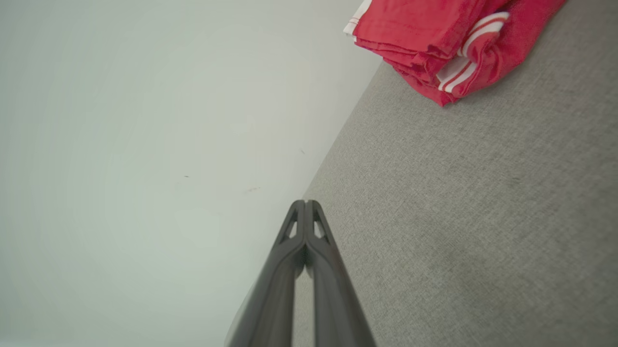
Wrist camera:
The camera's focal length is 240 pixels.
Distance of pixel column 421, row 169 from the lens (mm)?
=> 188
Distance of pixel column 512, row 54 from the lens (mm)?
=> 140
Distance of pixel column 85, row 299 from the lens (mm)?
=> 830
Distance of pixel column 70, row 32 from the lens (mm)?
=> 461
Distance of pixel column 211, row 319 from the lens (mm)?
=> 905
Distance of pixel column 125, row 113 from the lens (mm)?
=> 546
